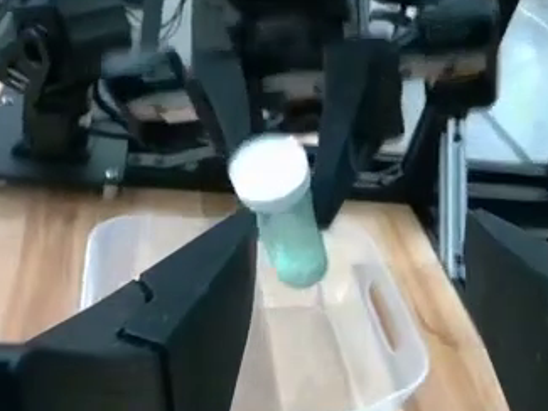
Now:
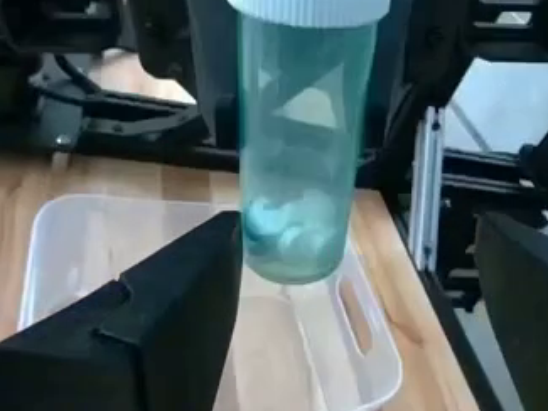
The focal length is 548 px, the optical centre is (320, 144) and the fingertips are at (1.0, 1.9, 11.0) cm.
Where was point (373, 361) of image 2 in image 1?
[402, 359]
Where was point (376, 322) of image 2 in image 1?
[405, 326]
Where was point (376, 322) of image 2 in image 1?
[405, 326]
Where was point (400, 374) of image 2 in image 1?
[426, 369]
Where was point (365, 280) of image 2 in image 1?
[395, 288]
